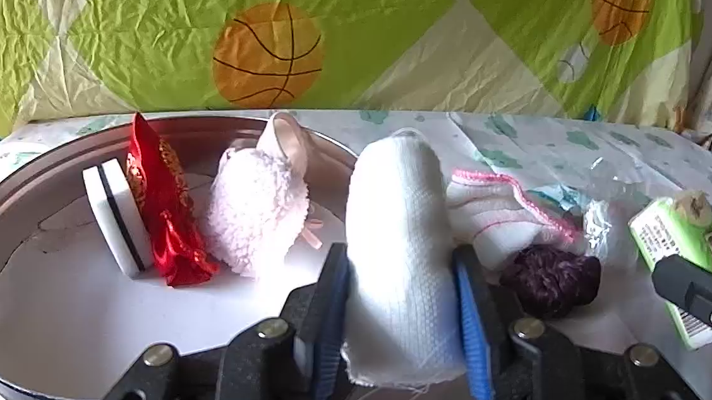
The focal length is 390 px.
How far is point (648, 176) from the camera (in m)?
0.41
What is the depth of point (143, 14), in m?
0.39
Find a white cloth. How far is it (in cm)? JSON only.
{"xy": [403, 337], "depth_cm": 9.4}
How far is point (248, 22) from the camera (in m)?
0.43
